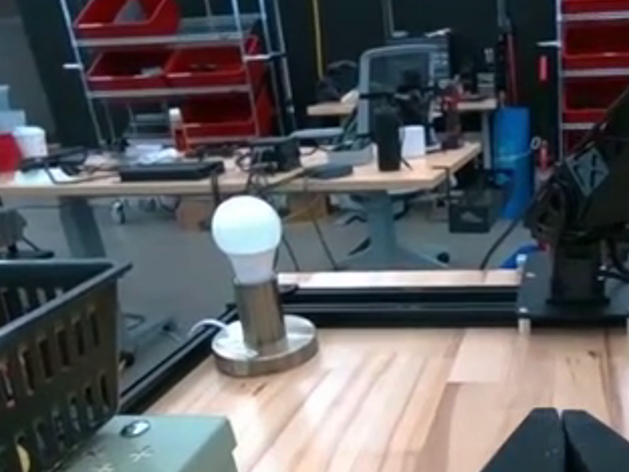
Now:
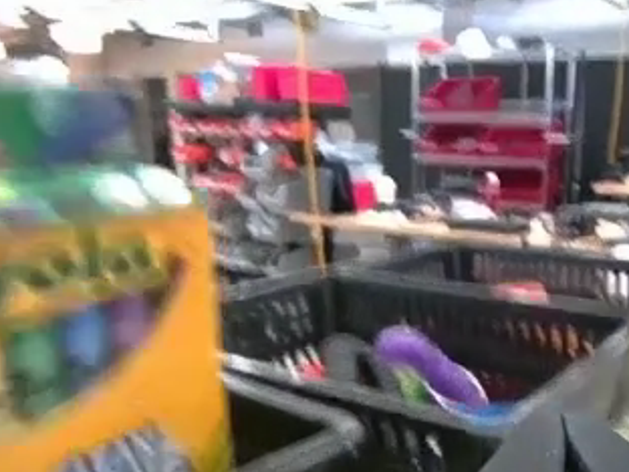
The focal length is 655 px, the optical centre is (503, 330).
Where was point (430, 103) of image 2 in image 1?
[91, 26]
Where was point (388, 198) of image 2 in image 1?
[38, 152]
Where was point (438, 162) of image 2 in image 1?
[120, 98]
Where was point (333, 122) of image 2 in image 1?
out of view
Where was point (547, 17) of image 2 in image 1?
out of view
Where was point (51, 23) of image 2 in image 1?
out of view
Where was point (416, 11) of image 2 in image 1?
out of view
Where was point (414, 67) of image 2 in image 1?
out of view
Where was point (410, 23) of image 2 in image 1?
out of view
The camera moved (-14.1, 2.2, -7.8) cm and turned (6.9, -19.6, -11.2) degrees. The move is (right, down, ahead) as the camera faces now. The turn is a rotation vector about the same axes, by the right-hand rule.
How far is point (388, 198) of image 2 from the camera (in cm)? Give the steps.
In image 1: (38, 152)
Lens distortion: too large to triangulate
Depth by eye ≈ 278.4 cm
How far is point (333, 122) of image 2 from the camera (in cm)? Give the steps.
In image 1: out of view, so can't triangulate
Depth by eye ≈ 292.0 cm
